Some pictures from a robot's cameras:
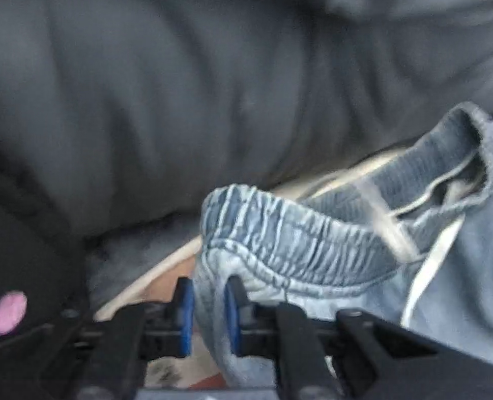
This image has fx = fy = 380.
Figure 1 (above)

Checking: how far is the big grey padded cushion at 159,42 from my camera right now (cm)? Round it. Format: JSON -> {"estimate_cm": 20}
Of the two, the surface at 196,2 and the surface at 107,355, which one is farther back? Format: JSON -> {"estimate": "surface at 196,2"}
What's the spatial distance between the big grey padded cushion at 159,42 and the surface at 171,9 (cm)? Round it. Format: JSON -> {"estimate_cm": 2}
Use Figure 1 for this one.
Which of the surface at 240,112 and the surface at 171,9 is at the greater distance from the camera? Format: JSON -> {"estimate": "surface at 240,112"}
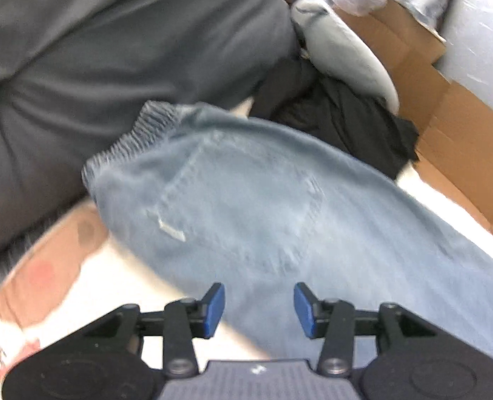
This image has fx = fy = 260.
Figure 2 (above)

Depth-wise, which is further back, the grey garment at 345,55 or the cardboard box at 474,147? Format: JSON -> {"estimate": "cardboard box"}
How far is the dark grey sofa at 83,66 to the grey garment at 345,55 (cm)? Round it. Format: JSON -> {"estimate_cm": 38}
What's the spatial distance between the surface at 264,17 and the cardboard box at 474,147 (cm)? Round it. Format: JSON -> {"estimate_cm": 63}
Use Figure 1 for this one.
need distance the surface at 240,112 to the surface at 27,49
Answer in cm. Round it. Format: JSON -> {"estimate_cm": 16}
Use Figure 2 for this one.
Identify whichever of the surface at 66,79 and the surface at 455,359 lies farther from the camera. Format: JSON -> {"estimate": "surface at 66,79"}
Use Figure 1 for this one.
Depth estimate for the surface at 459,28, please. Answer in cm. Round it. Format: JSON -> {"estimate_cm": 32}
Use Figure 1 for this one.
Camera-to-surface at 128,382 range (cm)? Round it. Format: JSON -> {"estimate_cm": 6}
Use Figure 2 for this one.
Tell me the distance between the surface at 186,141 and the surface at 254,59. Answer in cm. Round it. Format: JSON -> {"estimate_cm": 23}
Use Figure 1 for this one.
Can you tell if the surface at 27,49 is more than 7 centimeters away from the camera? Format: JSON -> {"estimate": true}
